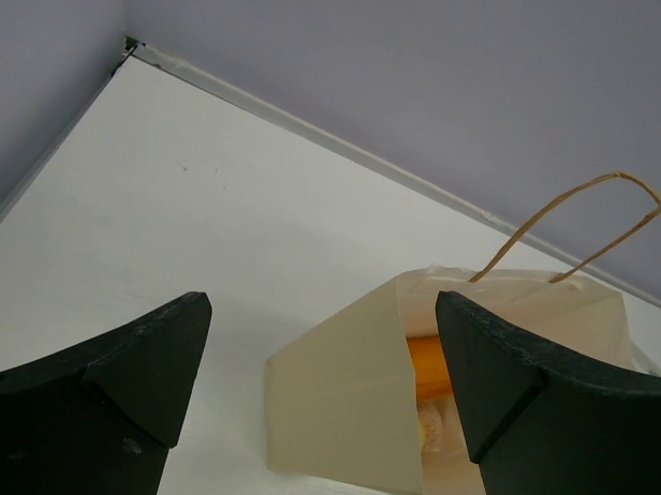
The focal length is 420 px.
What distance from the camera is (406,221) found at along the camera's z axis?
626 millimetres

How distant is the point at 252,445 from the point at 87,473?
371 millimetres

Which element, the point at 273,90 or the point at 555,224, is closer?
the point at 273,90

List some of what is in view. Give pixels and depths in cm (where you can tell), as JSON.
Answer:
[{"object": "twisted-cord loop handle", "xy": [552, 205]}, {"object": "orange loaf", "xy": [428, 354], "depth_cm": 40.8}]

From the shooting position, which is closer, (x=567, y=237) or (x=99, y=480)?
(x=99, y=480)

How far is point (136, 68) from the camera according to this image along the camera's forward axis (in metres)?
0.558

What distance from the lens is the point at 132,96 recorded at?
1.756ft

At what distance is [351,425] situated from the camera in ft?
0.874

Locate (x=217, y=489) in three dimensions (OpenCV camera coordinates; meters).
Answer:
(-0.106, 0.226, 0.388)

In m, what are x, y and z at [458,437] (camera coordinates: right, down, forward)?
(0.149, 0.221, 0.479)

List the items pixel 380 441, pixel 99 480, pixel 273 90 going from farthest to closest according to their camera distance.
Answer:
pixel 273 90 > pixel 380 441 > pixel 99 480

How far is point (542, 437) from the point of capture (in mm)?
75

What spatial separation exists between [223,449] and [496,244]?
1.667 feet

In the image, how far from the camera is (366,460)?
245mm

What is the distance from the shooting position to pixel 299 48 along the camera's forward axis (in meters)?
0.541

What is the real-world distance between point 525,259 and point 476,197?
13.3 centimetres

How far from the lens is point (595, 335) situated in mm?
324

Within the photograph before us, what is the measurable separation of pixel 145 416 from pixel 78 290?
0.373 metres
